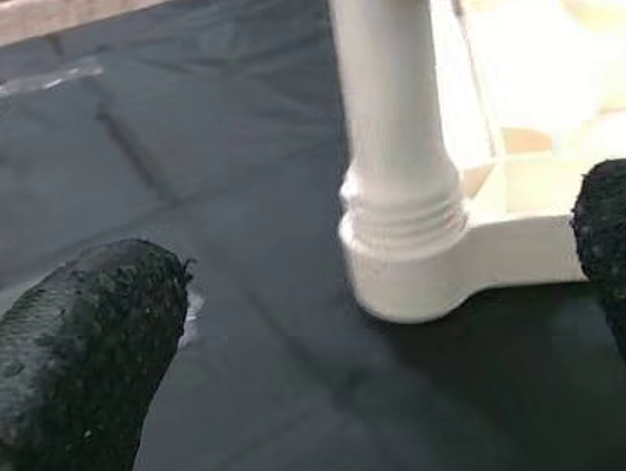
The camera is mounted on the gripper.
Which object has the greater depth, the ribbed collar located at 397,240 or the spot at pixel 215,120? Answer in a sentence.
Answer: Of the ribbed collar located at 397,240 and the spot at pixel 215,120, the more distant from the viewpoint is the spot at pixel 215,120.
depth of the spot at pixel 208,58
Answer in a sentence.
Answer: Measured from the camera, the spot at pixel 208,58 is 62.3 cm away.
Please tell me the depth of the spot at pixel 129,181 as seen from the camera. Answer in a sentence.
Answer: The spot at pixel 129,181 has a depth from the camera of 44.9 cm.
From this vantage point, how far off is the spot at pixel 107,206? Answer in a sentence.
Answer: The estimated depth of the spot at pixel 107,206 from the camera is 42.6 cm.
